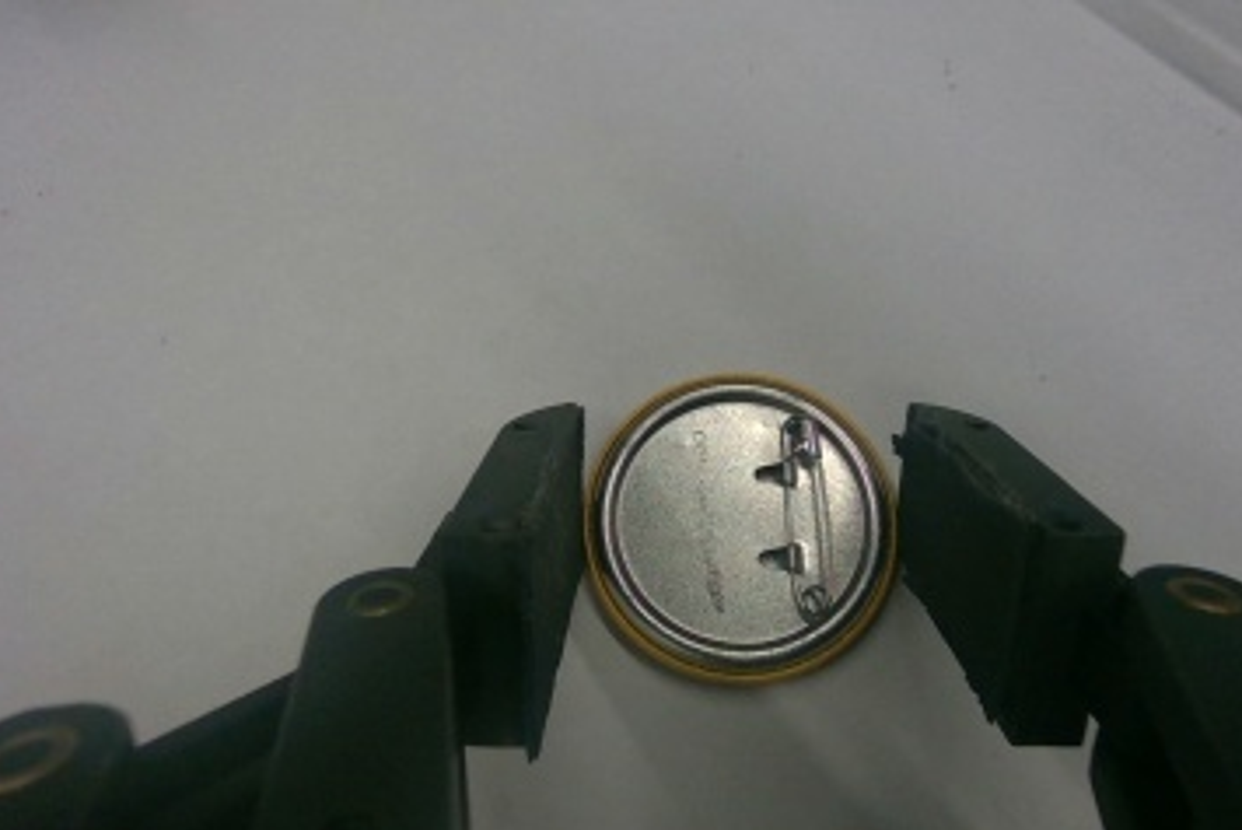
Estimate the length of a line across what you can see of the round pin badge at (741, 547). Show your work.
True size: about 4.3 cm
Opposite edges: (741, 379), (741, 681)
Size in the image = 681 - 379 = 302 px
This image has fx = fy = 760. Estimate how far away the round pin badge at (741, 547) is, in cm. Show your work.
Distance from the camera = focal length * true size / size in the image = 760 * 4.3 / 302 = 10.8 cm
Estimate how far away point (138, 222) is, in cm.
13.2
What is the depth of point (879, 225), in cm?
12.8
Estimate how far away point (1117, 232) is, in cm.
12.7
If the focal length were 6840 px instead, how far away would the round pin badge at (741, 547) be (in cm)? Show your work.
Distance from the camera = focal length * true size / size in the image = 6840 * 4.3 / 302 = 97.4 cm
